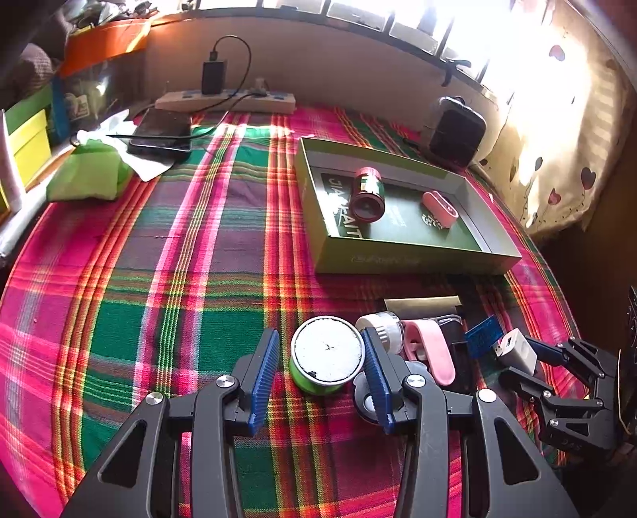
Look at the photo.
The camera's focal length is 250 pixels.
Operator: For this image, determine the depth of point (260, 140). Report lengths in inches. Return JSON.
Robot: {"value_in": 10.6}
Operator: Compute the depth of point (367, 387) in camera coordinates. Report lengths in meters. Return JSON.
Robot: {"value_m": 0.120}
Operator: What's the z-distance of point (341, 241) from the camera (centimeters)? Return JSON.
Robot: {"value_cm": 14.5}
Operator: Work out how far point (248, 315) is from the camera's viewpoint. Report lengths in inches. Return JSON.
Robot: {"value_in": 5.5}
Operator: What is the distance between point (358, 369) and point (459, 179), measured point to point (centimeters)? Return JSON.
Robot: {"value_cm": 31.7}
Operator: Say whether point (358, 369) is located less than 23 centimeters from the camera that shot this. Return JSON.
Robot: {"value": true}
